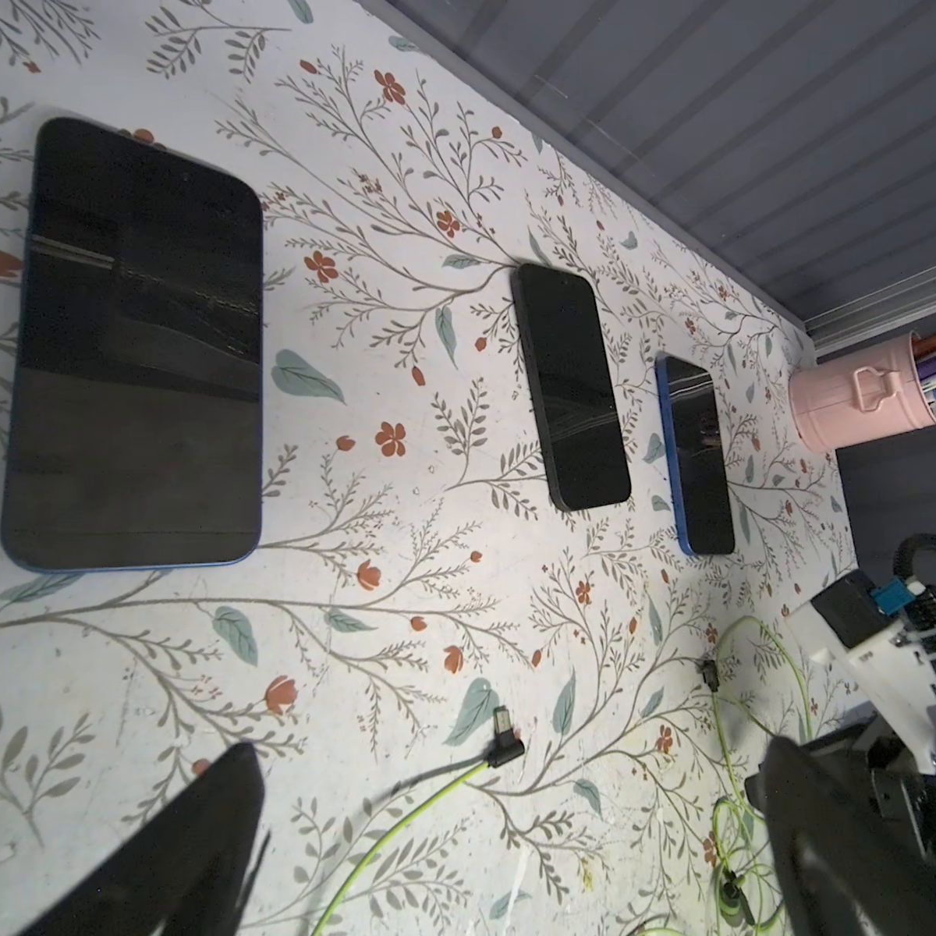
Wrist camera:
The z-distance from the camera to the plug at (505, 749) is 0.247 metres.
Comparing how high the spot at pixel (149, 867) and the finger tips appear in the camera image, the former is lower.
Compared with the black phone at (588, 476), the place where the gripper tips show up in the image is lower.
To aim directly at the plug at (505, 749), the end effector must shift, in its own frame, down.
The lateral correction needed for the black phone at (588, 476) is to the right.
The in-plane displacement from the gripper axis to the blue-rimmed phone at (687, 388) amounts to 0.146 metres right and 0.049 metres down.
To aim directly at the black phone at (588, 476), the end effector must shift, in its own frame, down.
